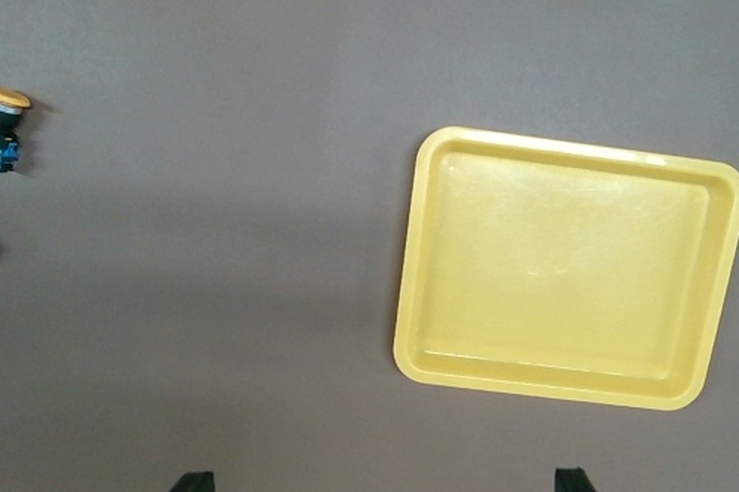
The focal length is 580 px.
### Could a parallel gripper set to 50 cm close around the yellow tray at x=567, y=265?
yes

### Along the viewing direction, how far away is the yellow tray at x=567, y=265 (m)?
0.608 m, roughly.

